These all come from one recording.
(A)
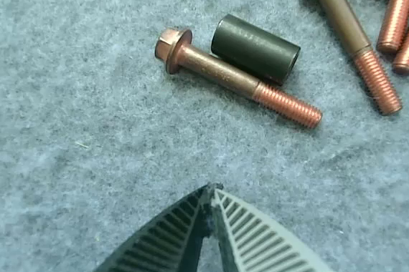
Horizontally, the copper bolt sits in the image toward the right.
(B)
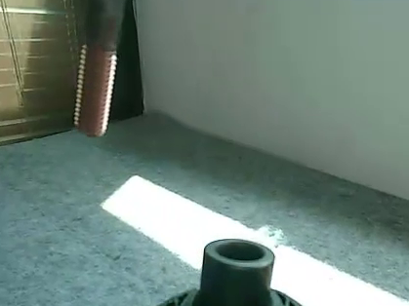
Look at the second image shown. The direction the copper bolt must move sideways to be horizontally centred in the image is right.
